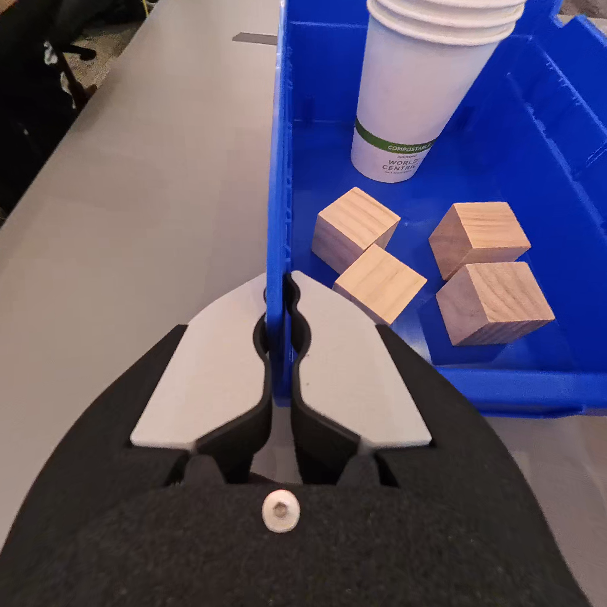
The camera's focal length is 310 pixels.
Input: Give an estimate of the distance between the spot at pixel 503,393 and the blue bin near 573,177. In centimeters, please. Number only.
Output: 17.2
Input: How far from the camera would you say the grey table near 98,248 is, in centimeters? Number only.
Output: 21.9
Input: What depth would a depth sensor at the camera report for the blue bin near 573,177, in centimeters? Number only.
Output: 21.6
Input: Could you tell me how far apart the spot at pixel 131,225 and the grey table near 98,248 really are, in centimeters? Number only.
Output: 3.0
Input: Which has the larger distance to the camera, the spot at pixel 585,66 or the spot at pixel 503,393?
Output: spot at pixel 585,66
Input: please estimate depth for the spot at pixel 170,54
In centimeters, please. Number only.
Output: 35.0
Input: Need to know the nearer one: the spot at pixel 60,391 or the spot at pixel 131,225.
Output: spot at pixel 60,391
Input: Guess how far the spot at pixel 259,14 is from the lens. In centimeters, please. Number only.
Output: 41.6
